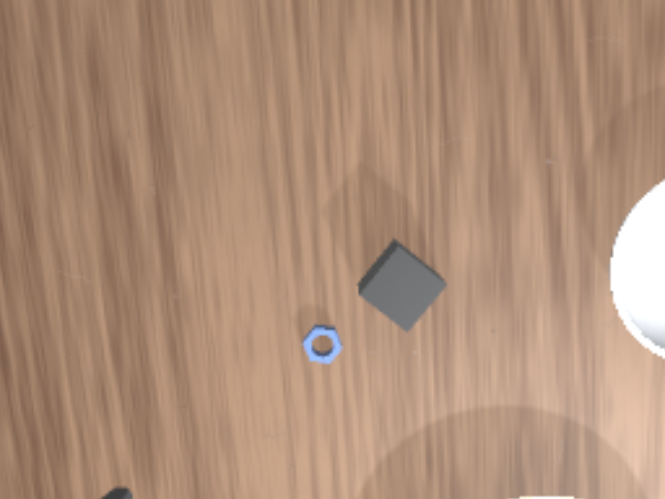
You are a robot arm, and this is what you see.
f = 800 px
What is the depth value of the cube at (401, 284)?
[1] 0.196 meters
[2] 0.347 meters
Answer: [2] 0.347 meters
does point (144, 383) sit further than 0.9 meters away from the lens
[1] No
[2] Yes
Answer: [1] No
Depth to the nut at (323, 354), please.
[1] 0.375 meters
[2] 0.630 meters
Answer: [1] 0.375 meters
